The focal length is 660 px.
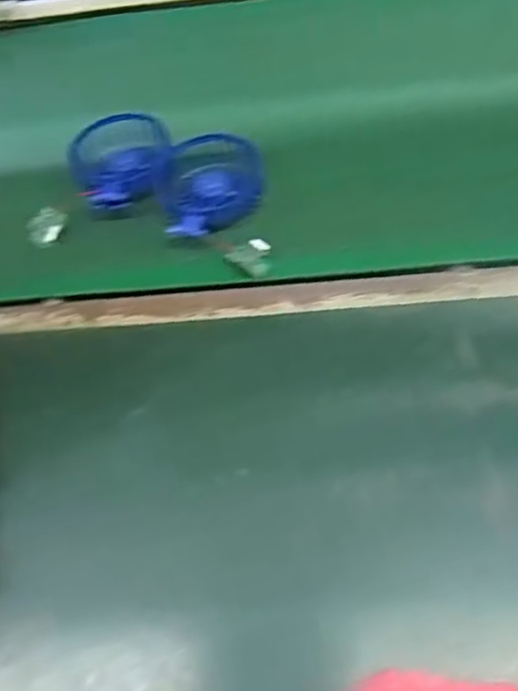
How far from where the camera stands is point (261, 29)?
785 millimetres

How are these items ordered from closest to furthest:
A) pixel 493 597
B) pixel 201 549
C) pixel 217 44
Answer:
1. pixel 493 597
2. pixel 201 549
3. pixel 217 44

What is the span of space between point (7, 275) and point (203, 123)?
1.007ft

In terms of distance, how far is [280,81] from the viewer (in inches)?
32.56

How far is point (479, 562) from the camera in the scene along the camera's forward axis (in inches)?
15.27

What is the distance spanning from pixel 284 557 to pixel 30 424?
7.34 inches

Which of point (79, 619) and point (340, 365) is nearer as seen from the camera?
point (79, 619)

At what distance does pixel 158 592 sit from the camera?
16.20 inches

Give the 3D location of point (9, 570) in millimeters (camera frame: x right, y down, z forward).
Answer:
(-149, 134, 416)

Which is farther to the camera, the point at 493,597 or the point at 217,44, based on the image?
the point at 217,44

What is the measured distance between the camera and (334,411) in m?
0.446

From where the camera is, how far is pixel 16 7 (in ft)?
2.427

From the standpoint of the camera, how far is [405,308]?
0.470 metres

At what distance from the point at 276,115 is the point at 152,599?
2.094 ft

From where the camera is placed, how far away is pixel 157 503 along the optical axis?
1.425 feet

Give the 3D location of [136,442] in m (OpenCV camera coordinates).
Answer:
(-0.080, 0.063, 0.450)

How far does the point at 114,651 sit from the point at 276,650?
0.092 metres

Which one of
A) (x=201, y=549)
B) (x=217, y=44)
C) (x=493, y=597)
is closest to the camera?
(x=493, y=597)

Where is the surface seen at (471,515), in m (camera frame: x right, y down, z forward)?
(0.126, 0.101, 0.397)

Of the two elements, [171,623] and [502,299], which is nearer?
[171,623]

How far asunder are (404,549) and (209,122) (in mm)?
616

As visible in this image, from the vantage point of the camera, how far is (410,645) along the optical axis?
385 mm

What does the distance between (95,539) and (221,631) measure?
0.095 metres
